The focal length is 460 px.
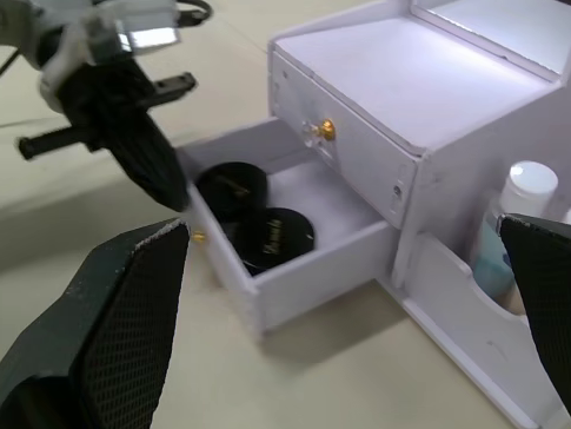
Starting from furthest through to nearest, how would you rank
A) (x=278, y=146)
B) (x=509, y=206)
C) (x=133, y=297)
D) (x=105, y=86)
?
1. (x=278, y=146)
2. (x=105, y=86)
3. (x=509, y=206)
4. (x=133, y=297)

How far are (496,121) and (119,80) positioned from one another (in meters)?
0.222

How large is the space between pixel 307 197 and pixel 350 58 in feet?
0.356

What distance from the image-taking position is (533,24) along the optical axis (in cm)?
33.9

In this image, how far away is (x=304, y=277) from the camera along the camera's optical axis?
0.268 metres

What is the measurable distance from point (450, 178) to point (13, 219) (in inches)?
12.37

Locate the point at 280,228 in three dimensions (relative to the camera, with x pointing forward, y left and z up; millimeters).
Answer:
(304, 3, -8)

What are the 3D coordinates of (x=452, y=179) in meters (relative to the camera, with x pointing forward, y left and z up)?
(0.248, -0.091, 0.019)

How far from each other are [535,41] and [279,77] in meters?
0.183

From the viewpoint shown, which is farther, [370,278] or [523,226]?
[370,278]

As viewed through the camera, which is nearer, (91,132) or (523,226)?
(523,226)

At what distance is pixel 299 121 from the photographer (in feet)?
1.046

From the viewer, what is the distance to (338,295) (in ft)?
1.006

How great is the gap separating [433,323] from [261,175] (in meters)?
0.152

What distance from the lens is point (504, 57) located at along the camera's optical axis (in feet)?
1.005

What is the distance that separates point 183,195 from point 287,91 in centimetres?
10.1

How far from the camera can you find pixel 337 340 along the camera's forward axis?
0.286 metres

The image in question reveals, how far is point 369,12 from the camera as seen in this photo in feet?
1.139

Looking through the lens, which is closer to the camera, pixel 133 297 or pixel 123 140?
pixel 133 297

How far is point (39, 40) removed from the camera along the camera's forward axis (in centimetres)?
29.2

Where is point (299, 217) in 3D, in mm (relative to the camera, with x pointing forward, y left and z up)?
(312, -10, -2)

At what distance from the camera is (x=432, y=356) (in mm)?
280

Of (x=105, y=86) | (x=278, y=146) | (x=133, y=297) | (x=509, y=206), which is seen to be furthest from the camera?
(x=278, y=146)
